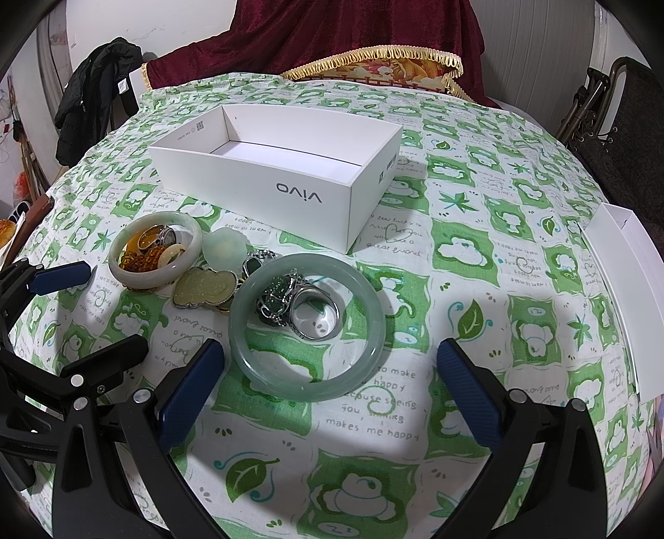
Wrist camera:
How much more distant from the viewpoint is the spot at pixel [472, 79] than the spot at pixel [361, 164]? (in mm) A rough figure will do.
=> 122
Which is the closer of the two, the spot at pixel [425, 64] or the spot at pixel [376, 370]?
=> spot at pixel [376, 370]
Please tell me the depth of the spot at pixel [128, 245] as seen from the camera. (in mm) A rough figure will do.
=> 132
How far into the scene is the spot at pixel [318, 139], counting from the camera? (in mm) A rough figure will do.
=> 196
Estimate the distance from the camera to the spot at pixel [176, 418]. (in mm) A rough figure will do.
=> 61
